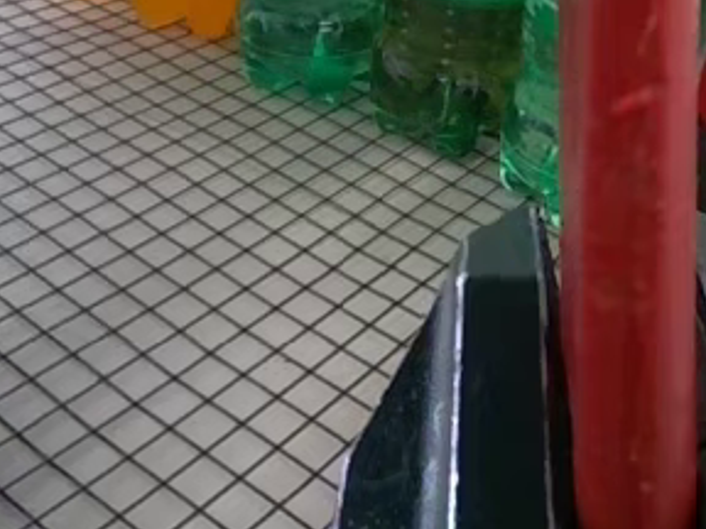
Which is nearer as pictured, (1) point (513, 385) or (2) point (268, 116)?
(1) point (513, 385)

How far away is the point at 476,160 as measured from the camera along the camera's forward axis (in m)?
0.364

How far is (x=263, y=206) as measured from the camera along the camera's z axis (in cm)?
33.4

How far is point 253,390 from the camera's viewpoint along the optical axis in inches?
10.58

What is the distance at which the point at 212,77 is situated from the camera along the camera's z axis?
399mm

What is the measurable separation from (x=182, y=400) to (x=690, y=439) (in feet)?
0.708

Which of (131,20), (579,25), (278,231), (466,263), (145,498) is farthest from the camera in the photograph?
(131,20)

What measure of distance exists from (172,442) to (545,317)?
0.639 ft

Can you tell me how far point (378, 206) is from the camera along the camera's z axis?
33.9 centimetres

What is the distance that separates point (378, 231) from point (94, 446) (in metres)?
0.116

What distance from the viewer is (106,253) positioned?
30.8cm

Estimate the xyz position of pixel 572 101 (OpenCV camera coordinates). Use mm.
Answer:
(13, -10, 57)

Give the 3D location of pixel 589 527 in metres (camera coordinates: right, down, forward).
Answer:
(0.015, 0.017, 0.062)

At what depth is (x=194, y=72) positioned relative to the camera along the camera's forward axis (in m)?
0.400

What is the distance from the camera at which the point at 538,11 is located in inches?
11.69

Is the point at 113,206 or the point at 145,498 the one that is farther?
the point at 113,206

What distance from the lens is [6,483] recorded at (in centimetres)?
24.3

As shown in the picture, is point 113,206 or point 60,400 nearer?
point 60,400

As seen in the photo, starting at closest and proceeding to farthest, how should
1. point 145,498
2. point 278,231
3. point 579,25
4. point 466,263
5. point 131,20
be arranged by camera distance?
point 579,25 → point 466,263 → point 145,498 → point 278,231 → point 131,20

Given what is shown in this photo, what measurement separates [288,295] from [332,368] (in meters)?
0.033

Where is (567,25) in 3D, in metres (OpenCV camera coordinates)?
(0.013, -0.015, 0.058)

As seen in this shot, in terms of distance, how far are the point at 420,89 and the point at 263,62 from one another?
0.067 meters

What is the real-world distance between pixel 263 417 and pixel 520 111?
0.442 ft
